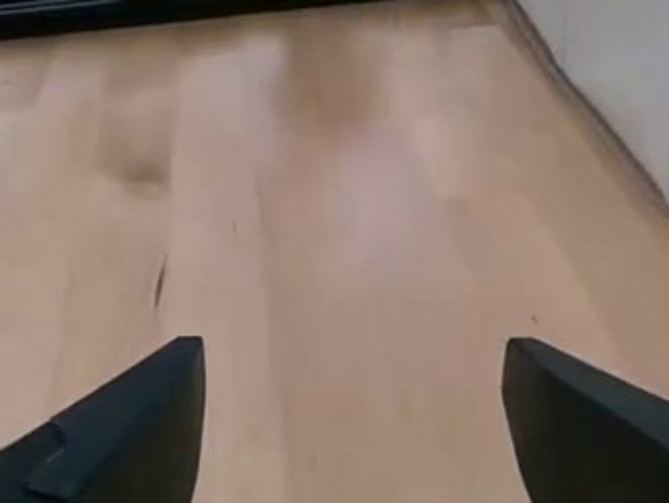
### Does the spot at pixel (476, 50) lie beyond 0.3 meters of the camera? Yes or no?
yes

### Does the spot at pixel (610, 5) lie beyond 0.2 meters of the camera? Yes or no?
yes

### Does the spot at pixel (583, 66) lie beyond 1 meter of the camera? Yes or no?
no

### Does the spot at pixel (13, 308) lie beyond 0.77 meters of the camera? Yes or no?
no

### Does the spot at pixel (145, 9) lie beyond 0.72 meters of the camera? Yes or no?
no

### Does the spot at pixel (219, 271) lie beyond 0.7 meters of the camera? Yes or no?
no

